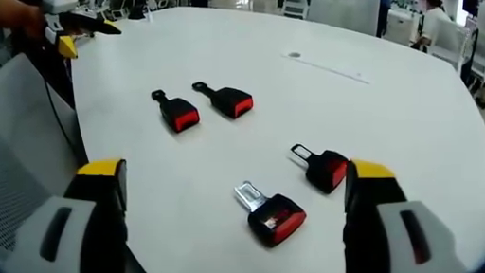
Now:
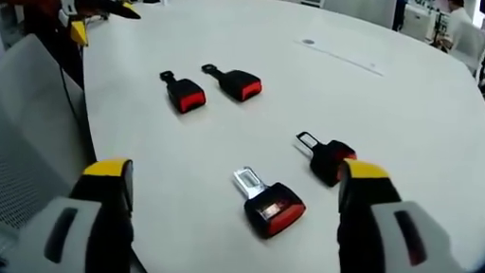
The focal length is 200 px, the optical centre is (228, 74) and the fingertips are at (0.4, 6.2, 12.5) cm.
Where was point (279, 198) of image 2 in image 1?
[281, 208]
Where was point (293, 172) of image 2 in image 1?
[290, 183]
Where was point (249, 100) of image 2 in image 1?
[242, 116]
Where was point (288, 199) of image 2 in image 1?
[289, 209]
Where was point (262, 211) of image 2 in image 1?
[266, 221]
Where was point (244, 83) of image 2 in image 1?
[236, 101]
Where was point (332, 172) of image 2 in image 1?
[327, 181]
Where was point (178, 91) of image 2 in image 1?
[172, 110]
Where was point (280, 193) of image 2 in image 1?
[281, 204]
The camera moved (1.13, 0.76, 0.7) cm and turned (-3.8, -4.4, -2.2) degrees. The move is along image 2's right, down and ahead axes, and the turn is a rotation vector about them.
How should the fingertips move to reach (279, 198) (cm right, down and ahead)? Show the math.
In image 1: (281, 208)
Lens distortion: noticeable, but triangulation still works here
Without the rotation = (281, 208) rotated by (3.8, 4.4, 2.2) degrees = (290, 194)
Shift in x = 290 - 279 = 11 px
Pixels from centre = 290 - 228 = 62 px
Depth = (focal length × move right - pixels from centre × move ahead) / shift = (200 × 1.13 - 62 × 0.7) / 11 = (226 - 43.4) / 11 = 182.6 / 11 = 16.6 cm
Right of the camera ≈ 5.1 cm
Down from the camera ≈ 12.3 cm
From the fingertips = (right, down, depth) - fingertips = (5.1, 12.3, 16.6) - (0.4, 6.2, 12.5) = (4.7, 6.1, 4.1) cm
Would the fingertips close on that exact spot? no
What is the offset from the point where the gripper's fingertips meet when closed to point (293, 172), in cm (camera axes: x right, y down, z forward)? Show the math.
In image 1: (290, 183)
Lens distortion: too large to triangulate
Depth ≈ 21.3 cm
Right of the camera ≈ 7.8 cm
Down from the camera ≈ 11.8 cm
From the fingertips = (right, down, depth) - fingertips = (7.8, 11.8, 21.3) - (0.4, 6.2, 12.5) = (7.4, 5.6, 8.8) cm
Would the fingertips close on that exact spot? no
